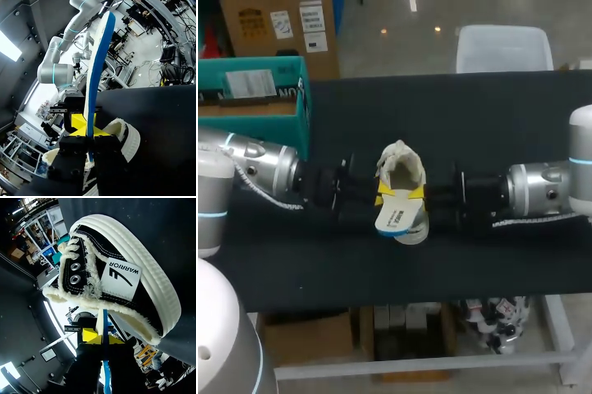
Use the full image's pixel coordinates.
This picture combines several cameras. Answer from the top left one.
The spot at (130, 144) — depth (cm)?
Approx. 11.6 centimetres

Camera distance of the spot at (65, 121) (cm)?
Approx. 23.7 centimetres

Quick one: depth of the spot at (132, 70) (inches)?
Approx. 70.8 inches

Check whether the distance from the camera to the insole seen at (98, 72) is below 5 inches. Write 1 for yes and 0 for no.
1

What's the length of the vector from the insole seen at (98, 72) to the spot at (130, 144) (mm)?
Approx. 113 millimetres

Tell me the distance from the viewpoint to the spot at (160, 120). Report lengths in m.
Approx. 0.132 metres

